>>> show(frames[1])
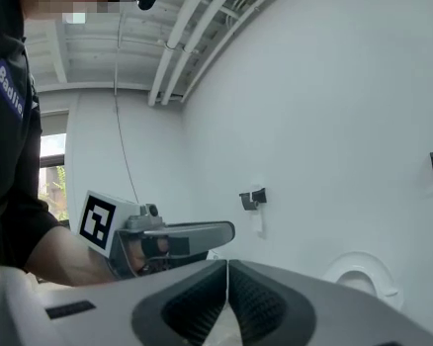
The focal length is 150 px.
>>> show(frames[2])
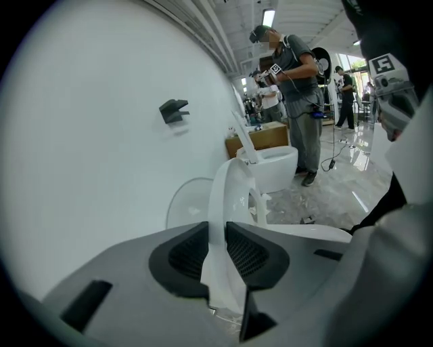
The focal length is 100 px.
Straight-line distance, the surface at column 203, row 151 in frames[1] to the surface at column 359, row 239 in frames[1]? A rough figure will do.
1517 millimetres

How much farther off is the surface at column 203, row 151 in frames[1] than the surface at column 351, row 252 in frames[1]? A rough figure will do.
1282 millimetres

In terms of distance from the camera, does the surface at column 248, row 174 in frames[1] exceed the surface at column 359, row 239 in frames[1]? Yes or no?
yes

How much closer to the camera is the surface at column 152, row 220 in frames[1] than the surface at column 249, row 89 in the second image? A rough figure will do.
4298 millimetres

